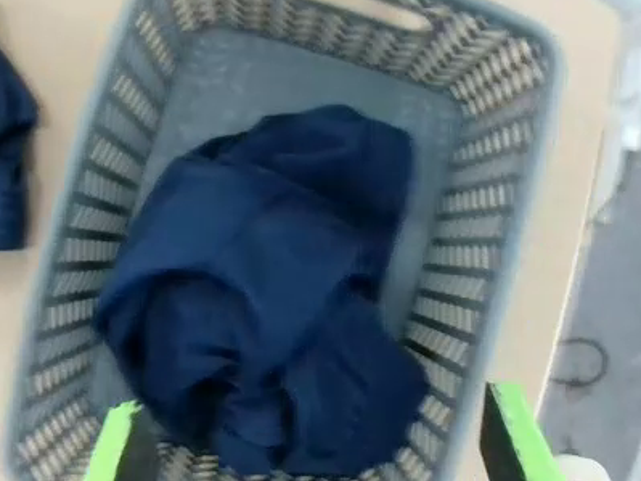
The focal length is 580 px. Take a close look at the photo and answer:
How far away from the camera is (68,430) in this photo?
12.41 inches

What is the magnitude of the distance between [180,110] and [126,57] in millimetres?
110

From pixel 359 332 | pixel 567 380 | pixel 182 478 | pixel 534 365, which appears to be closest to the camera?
pixel 359 332

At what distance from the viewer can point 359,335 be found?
11.55 inches

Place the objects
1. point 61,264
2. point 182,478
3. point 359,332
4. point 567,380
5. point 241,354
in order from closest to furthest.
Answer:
point 241,354
point 61,264
point 359,332
point 182,478
point 567,380

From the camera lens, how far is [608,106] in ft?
1.375

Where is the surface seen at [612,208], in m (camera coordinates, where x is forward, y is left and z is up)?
(1.363, -0.742, 0.086)

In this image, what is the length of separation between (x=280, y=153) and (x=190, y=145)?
0.249 ft

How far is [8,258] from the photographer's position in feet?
1.206

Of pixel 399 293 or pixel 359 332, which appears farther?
pixel 399 293

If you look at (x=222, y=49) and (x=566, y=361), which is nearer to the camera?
(x=222, y=49)

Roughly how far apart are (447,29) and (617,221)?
1.258 meters

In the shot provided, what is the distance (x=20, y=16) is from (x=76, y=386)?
0.265 metres

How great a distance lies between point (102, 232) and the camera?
0.320m

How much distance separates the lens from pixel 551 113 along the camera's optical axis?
0.923 ft

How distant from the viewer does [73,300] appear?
299 mm

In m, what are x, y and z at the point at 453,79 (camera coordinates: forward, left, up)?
(0.367, -0.086, 0.105)

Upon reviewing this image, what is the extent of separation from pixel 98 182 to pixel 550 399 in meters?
1.311

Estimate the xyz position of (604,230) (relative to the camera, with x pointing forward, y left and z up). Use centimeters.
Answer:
(135.8, -71.5, 2.8)

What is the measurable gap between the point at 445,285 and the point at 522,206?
8.1 cm

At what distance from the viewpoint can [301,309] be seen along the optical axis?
24.2 cm

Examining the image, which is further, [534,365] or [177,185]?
[534,365]

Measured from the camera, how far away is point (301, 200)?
289 mm
